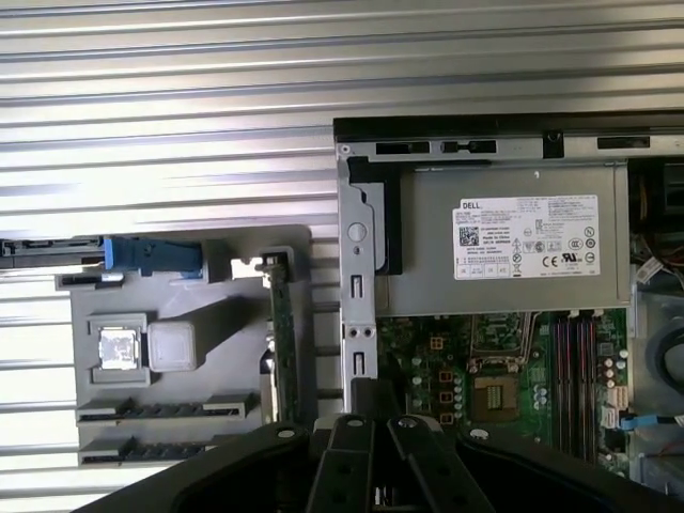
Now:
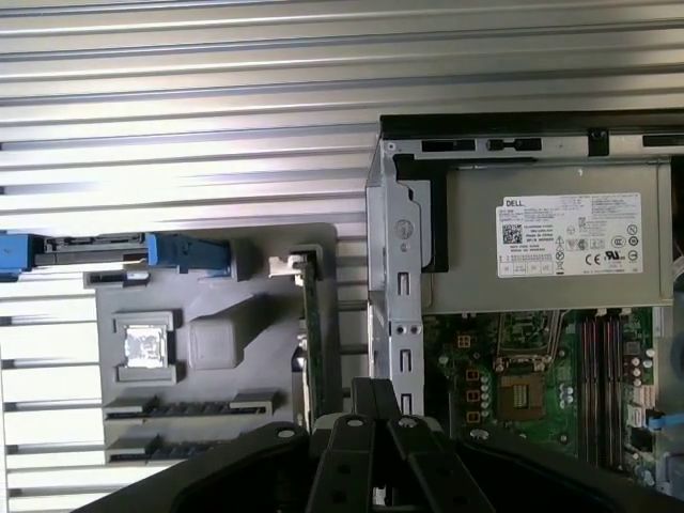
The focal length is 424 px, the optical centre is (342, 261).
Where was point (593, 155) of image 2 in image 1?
[548, 157]
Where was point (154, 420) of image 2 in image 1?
[128, 422]
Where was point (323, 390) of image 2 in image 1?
[296, 392]
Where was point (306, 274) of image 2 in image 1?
[273, 276]
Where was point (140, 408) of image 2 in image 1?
[113, 410]
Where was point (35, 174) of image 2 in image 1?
[10, 176]
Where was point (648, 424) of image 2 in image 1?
[621, 425]
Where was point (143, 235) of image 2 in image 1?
[104, 238]
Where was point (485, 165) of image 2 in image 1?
[441, 167]
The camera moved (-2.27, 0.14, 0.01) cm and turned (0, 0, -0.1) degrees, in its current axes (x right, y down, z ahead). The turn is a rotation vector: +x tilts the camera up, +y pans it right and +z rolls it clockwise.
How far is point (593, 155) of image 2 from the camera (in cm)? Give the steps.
Same point in image 1: (548, 157)
Lens distortion: small
With the camera's turn undone = (548, 157) rotated by (0, 0, 0.1) degrees = (548, 157)
Shift in x = 548 - 593 = -45 px
Pixels from centre = 548 - 342 = 206 px
Depth = (focal length · move right - pixels from centre · move ahead) / shift = (424 · (-2.27) - 206 · 0.01) / (-45) = (-962.48 - 2.06) / (-45) = -964.54 / (-45) = 21.4 cm
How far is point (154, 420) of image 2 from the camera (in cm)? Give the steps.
Same point in image 1: (128, 422)
Lens distortion: small
With the camera's turn undone = (128, 422) rotated by (0, 0, 0.1) degrees = (128, 422)
Shift in x = 128 - 154 = -26 px
Pixels from centre = 128 - 342 = -214 px
Depth = (focal length · move right - pixels from centre · move ahead) / shift = (424 · (-2.27) - (-214) · 0.01) / (-26) = (-962.48 - (-2.14)) / (-26) = -960.34 / (-26) = 36.9 cm
